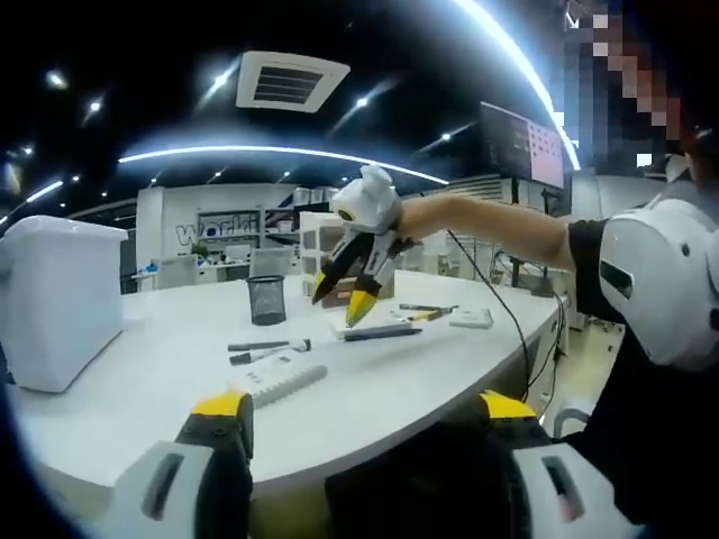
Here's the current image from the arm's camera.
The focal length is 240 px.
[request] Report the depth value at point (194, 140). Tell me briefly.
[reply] 8.0 ft, roughly.
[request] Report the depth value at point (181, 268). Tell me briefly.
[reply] 5.9 ft, roughly.
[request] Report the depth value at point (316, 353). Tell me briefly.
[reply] 1.1 ft, roughly.
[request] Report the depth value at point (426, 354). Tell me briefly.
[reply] 1.1 ft, roughly.
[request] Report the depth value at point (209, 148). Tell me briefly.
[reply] 8.6 ft, roughly.
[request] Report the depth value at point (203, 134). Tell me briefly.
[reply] 7.7 ft, roughly.
